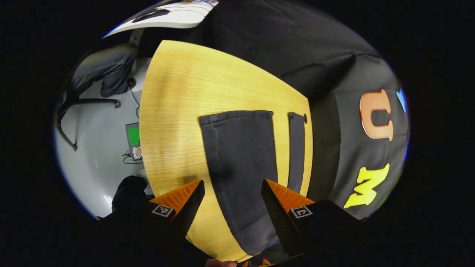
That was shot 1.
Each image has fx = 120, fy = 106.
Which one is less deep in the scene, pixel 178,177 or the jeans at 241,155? Pixel 178,177
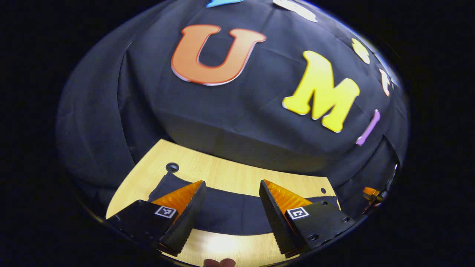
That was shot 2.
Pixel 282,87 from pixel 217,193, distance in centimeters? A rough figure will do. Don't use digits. Forty-nine centimetres
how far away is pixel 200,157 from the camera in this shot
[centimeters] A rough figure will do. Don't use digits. Fifty-three centimetres
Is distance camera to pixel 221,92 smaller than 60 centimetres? Yes
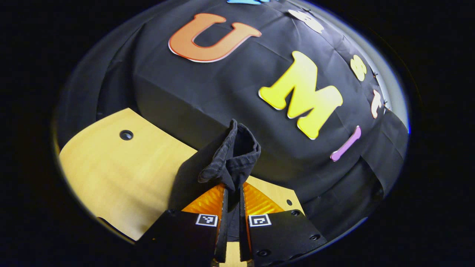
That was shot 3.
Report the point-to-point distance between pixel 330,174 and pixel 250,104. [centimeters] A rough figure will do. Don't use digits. Seventy-nine centimetres
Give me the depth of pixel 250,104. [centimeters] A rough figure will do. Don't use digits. Forty centimetres
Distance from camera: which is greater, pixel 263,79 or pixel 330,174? Pixel 330,174
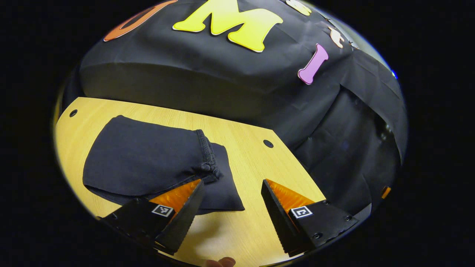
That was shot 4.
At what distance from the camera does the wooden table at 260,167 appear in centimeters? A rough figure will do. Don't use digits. Thirty-four centimetres
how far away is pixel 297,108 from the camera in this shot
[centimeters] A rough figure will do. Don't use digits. Fifty-eight centimetres
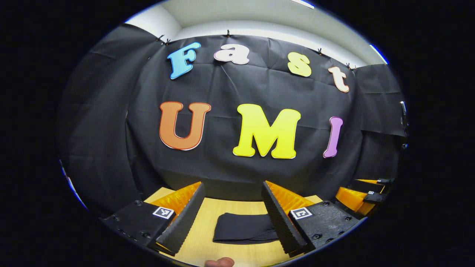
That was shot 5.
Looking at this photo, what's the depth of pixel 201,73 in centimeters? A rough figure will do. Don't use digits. Fifty-eight centimetres
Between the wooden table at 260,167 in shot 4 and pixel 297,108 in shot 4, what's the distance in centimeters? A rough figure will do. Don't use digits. Forty-six centimetres
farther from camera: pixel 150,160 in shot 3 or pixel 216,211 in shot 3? Pixel 150,160 in shot 3
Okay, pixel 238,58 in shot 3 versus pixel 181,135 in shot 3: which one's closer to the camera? Pixel 238,58 in shot 3
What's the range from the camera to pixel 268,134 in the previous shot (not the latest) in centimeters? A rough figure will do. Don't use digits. Fifty-eight centimetres
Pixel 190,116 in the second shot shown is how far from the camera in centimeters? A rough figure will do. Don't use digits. Forty-two centimetres
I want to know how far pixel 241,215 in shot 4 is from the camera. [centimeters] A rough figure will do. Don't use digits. Eighteen centimetres
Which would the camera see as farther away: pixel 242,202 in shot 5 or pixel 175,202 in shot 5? Pixel 242,202 in shot 5
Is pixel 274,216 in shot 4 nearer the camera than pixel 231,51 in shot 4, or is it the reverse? Pixel 274,216 in shot 4
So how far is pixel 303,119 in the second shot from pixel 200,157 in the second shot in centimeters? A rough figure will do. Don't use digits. Forty-eight centimetres
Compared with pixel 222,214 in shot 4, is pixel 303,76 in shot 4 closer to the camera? No
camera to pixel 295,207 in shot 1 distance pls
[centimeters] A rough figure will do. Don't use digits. Seven centimetres
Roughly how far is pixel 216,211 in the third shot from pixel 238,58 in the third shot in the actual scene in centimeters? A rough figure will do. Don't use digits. Forty-four centimetres
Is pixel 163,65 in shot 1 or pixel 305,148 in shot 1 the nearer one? Pixel 163,65 in shot 1
